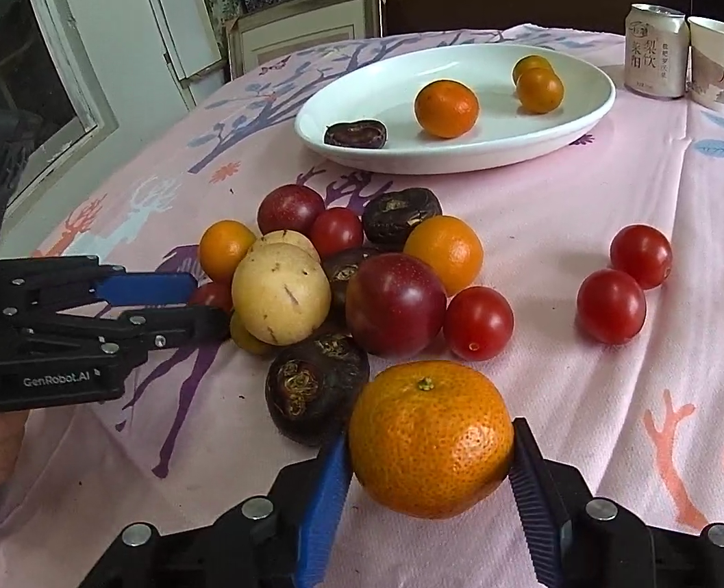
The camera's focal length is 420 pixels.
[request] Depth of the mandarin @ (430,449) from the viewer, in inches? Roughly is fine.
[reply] 4
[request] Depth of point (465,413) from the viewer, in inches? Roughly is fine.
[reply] 4
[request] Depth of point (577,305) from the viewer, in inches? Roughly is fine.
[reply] 6
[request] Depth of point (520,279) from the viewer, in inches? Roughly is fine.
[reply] 8
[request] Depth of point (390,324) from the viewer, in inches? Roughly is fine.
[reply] 6
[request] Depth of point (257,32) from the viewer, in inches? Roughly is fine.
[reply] 50
